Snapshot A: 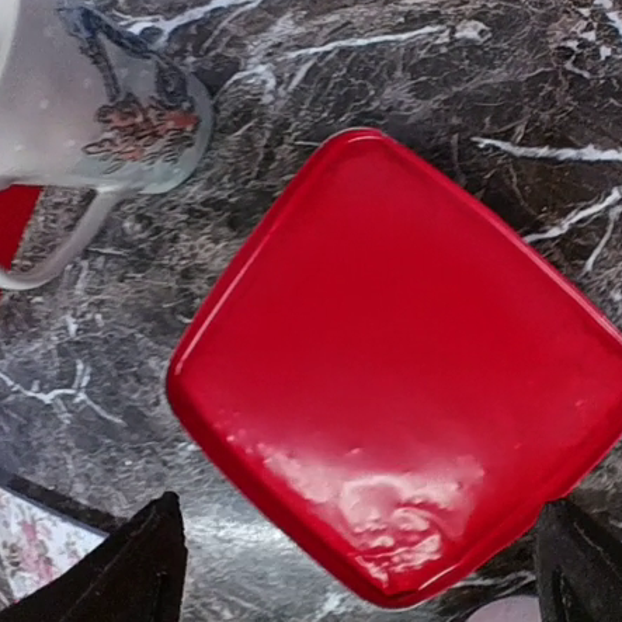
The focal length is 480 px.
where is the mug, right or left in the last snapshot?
left
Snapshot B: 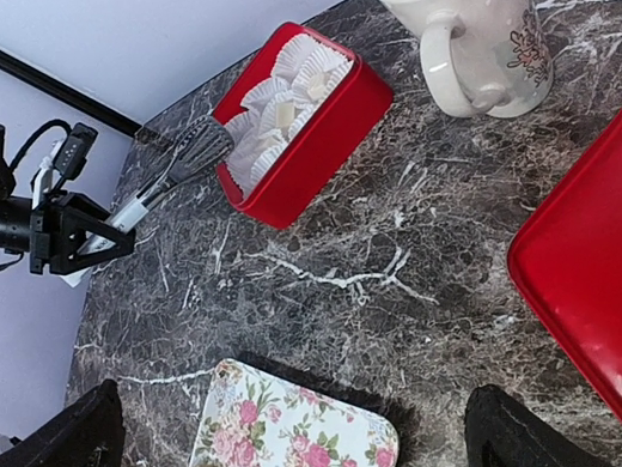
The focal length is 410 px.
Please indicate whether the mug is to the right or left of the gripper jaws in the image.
right
